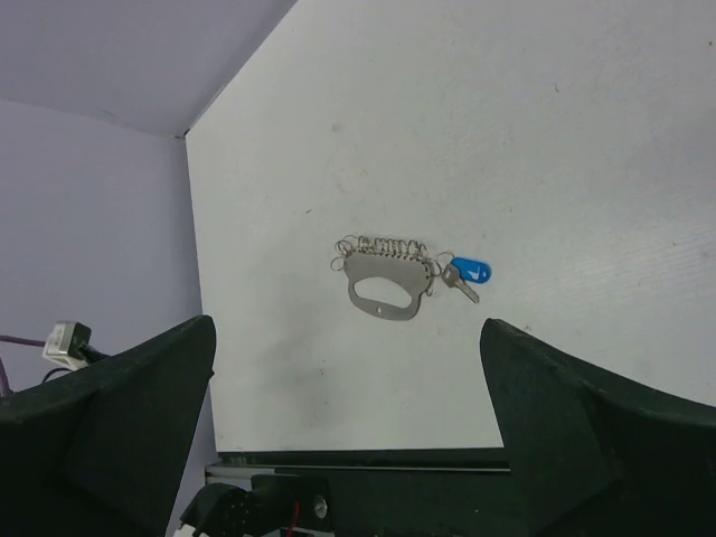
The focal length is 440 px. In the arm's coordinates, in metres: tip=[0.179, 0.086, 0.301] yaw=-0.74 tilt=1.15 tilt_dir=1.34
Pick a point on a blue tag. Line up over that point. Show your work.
Blue tag: at (473, 271)
Going straight down, the gripper lands at: (626, 306)
Offset right in the image ≈ -0.141 m
Offset up in the image ≈ 0.033 m
Image right, in the arm's axes = (cos(yaw), sin(yaw)) = (cos(-0.74), sin(-0.74)) = (0.738, -0.674)
Image up, in the arm's axes = (-sin(yaw), cos(yaw)) = (0.674, 0.738)
Move = offset right · image right + offset up · image up = -0.141 · (0.738, -0.674) + 0.033 · (0.674, 0.738) = (-0.082, 0.119) m
Target = tip + move = (0.179, 0.086) + (-0.082, 0.119) = (0.097, 0.205) m
Distance to move = √((-0.082)² + 0.119²) = 0.145 m
Already lined up (within 0.02 m)? 0.145 ≥ 0.02, so no
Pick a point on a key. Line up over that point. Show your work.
Key: at (451, 274)
Going straight down, the gripper lands at: (626, 306)
Offset right in the image ≈ -0.168 m
Offset up in the image ≈ 0.030 m
Image right, in the arm's axes = (cos(yaw), sin(yaw)) = (cos(-0.74), sin(-0.74)) = (0.738, -0.674)
Image up, in the arm's axes = (-sin(yaw), cos(yaw)) = (0.674, 0.738)
Move = offset right · image right + offset up · image up = -0.168 · (0.738, -0.674) + 0.030 · (0.674, 0.738) = (-0.104, 0.135) m
Target = tip + move = (0.179, 0.086) + (-0.104, 0.135) = (0.075, 0.221) m
Distance to move = √((-0.104)² + 0.135²) = 0.170 m
Already lined up (within 0.02 m)? 0.170 ≥ 0.02, so no
